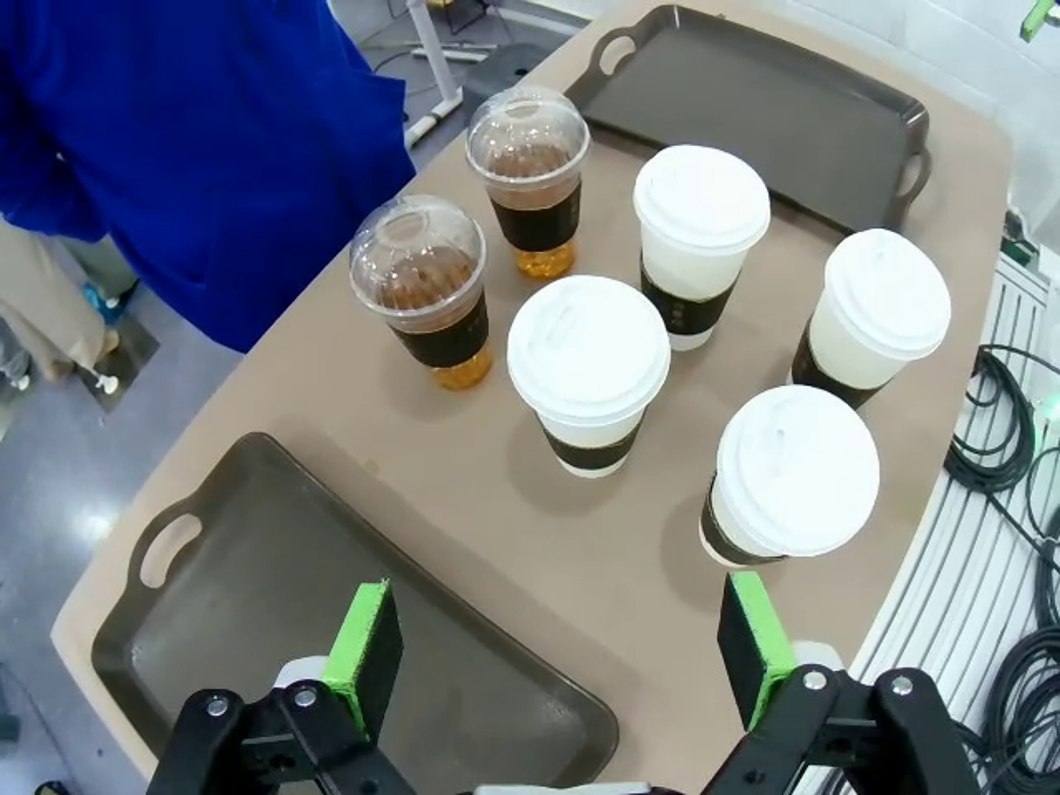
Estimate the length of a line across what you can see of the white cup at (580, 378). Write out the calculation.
Actual size ≈ 8.5 cm
Edges: (530, 409), (663, 327)
Apparent size = √((663 − 530)² + (409 − 327)²) = 156 px
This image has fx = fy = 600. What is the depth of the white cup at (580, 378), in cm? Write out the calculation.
Distance from the camera = focal length × actual size / apparent size = 600 × 8.5 / 156 = 32.7 cm
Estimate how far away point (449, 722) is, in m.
0.396
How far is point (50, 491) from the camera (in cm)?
147.2
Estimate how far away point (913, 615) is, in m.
0.513
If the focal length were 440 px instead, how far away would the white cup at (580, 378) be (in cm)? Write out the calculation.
Distance from the camera = focal length × actual size / apparent size = 440 × 8.5 / 156 = 24.0 cm
